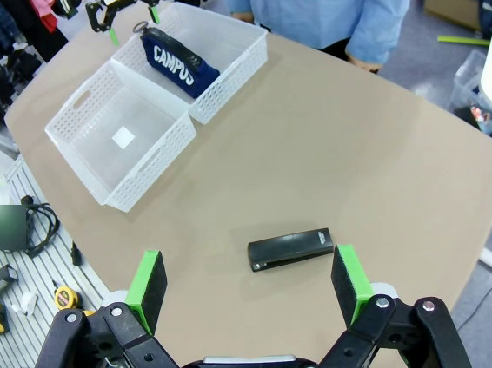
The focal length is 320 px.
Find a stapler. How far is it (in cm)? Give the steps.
Location: (292, 249)
Edges: (248, 258), (331, 239)
Size in pixels = sqrt((331 - 248)**2 + (258 - 239)**2) = 85 px
Actual size ~ 11.3 cm
Distance = focal length * actual size / size in pixels = 320 * 11.3 / 85 = 42.5 cm
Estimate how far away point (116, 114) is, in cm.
65.0
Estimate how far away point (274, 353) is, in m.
0.379
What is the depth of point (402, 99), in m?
0.506
